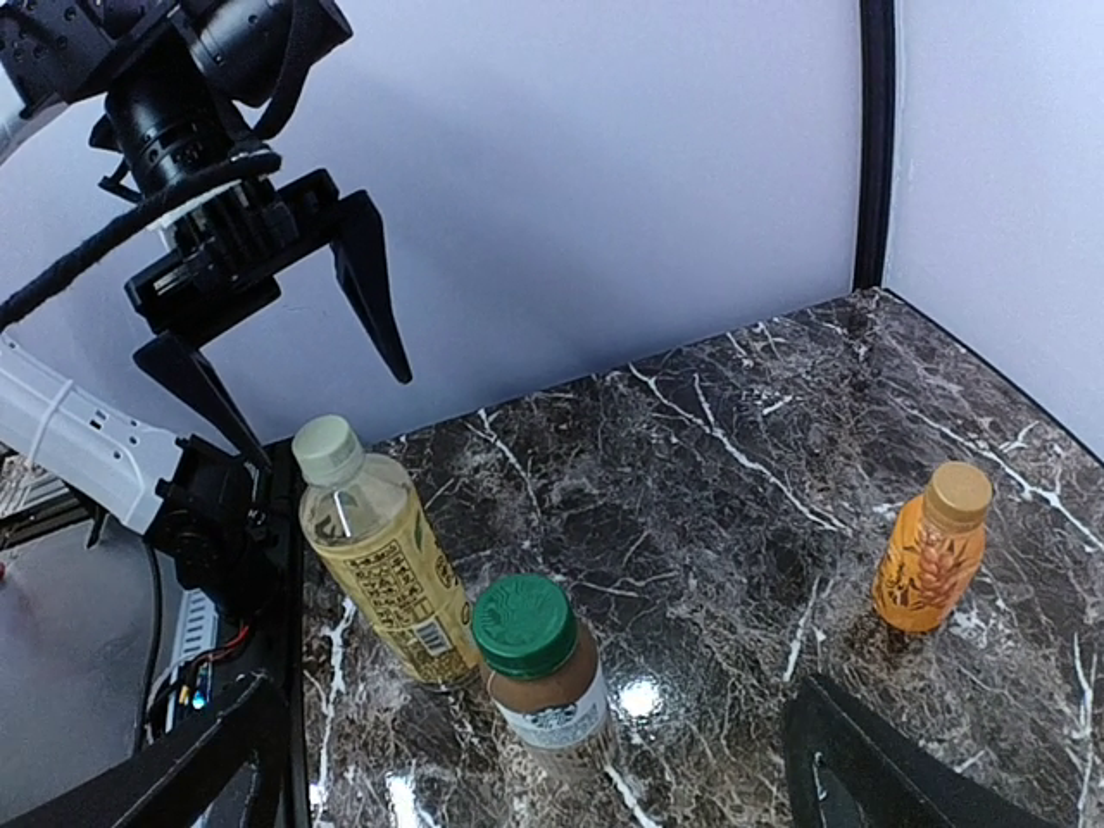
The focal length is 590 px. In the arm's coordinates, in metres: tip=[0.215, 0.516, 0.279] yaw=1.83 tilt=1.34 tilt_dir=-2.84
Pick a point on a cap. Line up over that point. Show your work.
Cap: at (523, 625)
Where the gripper would land: below the picture
Gap right in the picture ≈ -0.021 m
Gap up in the picture ≈ 0.075 m
Picture right, in the arm's axes = (cos(yaw), sin(yaw)) = (cos(1.83), sin(1.83)) = (-0.256, 0.967)
Picture up, in the arm's axes = (-sin(yaw), cos(yaw)) = (-0.967, -0.256)
Move = gap right × picture right + gap up × picture up = -0.021 × (-0.256, 0.967) + 0.075 × (-0.967, -0.256) = (-0.067, -0.040) m
Goal = tip + move = (0.215, 0.516) + (-0.067, -0.040) = (0.148, 0.476) m
Distance to move = √((-0.067)² + (-0.040)²) = 0.078 m
Lined up before the move (within 0.02 m)? 0.078 ≥ 0.02, so no
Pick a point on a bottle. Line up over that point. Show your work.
Bottle: at (363, 518)
Where the gripper would land: below the picture
Gap right in the picture ≈ -0.099 m
Gap up in the picture ≈ 0.135 m
Picture right, in the arm's axes = (cos(yaw), sin(yaw)) = (cos(1.83), sin(1.83)) = (-0.256, 0.967)
Picture up, in the arm's axes = (-sin(yaw), cos(yaw)) = (-0.967, -0.256)
Move = gap right × picture right + gap up × picture up = -0.099 × (-0.256, 0.967) + 0.135 × (-0.967, -0.256) = (-0.105, -0.130) m
Goal = tip + move = (0.215, 0.516) + (-0.105, -0.130) = (0.110, 0.386) m
Distance to move = √((-0.105)² + (-0.130)²) = 0.167 m
Lined up before the move (within 0.02 m)? 0.167 ≥ 0.02, so no
